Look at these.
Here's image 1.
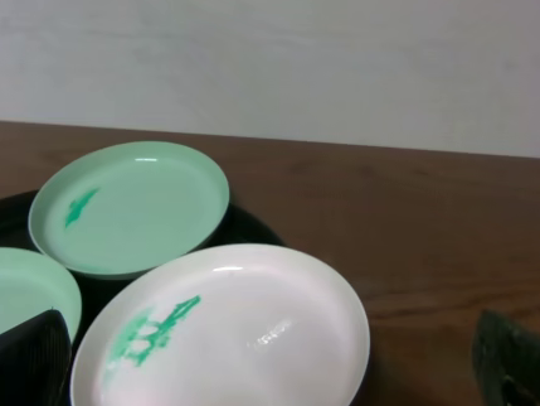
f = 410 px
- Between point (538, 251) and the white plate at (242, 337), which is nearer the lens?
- The white plate at (242, 337) is closer.
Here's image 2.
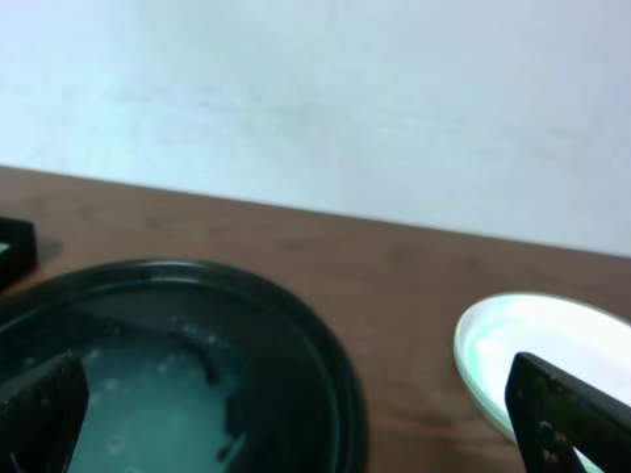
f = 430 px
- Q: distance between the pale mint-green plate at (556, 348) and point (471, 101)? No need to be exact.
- I'd say 298 millimetres.
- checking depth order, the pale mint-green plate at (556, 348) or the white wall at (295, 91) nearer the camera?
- Closer: the pale mint-green plate
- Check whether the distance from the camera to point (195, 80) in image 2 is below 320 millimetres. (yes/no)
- no
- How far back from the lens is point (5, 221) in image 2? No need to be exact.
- Estimated at 470 millimetres.
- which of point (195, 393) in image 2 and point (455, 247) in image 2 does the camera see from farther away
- Point (455, 247) in image 2.
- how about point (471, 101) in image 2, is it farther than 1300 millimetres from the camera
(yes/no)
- no
